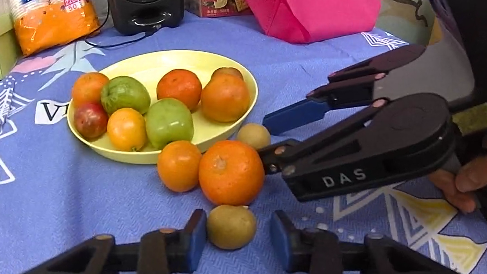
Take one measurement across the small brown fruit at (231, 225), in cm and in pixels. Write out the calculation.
Actual span ≈ 2.5 cm
Opposite edges: (231, 205), (231, 250)
Span in pixels = 250 − 205 = 45 px
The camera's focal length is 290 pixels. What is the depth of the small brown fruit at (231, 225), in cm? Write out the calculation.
Depth = focal length × actual span ÷ span in pixels = 290 × 2.5 ÷ 45 = 16.1 cm
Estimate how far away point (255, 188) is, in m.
0.169
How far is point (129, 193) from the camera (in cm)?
19.1
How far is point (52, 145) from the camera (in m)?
0.225
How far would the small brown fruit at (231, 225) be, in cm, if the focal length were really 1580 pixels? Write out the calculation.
Depth = focal length × actual span ÷ span in pixels = 1580 × 2.5 ÷ 45 = 87.8 cm
